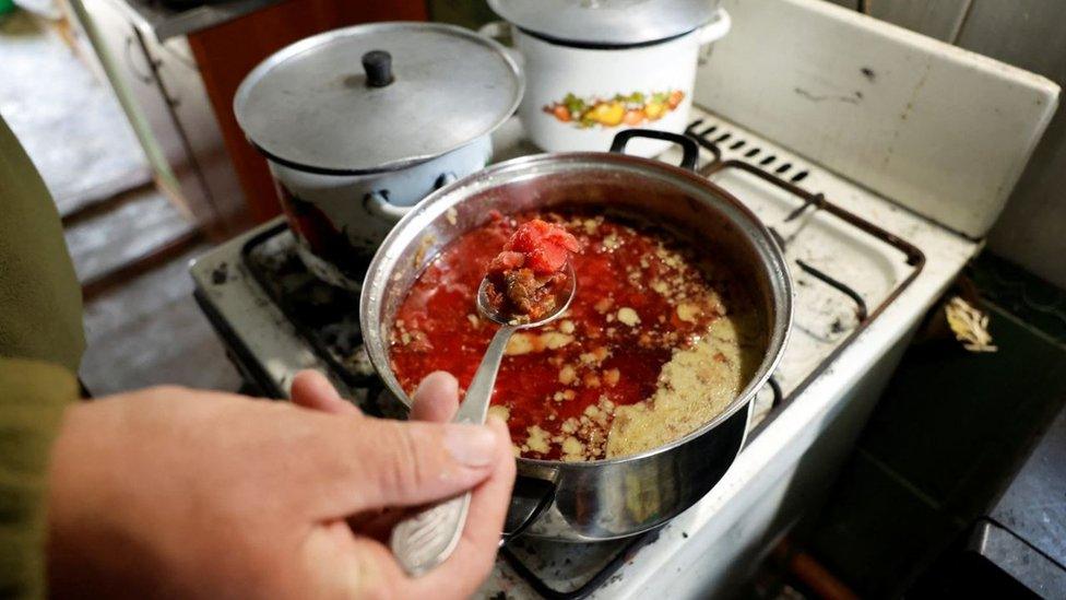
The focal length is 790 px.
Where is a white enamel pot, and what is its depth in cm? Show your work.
Position in the image: (607, 86)
Opposite edges: (524, 95), (695, 78)
Size in pixels = √((695 − 524)² + (95 − 78)²) = 172 px
True size ≈ 15.7 cm
Distance = focal length × true size ÷ size in pixels = 790 × 15.7 ÷ 172 = 72.1 cm
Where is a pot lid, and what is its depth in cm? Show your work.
Position in the image: (376, 96)
Opposite edges: (236, 114), (520, 77)
Size in pixels = √((520 − 236)² + (114 − 77)²) = 286 px
True size ≈ 23.1 cm
Distance = focal length × true size ÷ size in pixels = 790 × 23.1 ÷ 286 = 63.8 cm
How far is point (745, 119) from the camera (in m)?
0.866
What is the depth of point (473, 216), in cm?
65.0
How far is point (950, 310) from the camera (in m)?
0.728
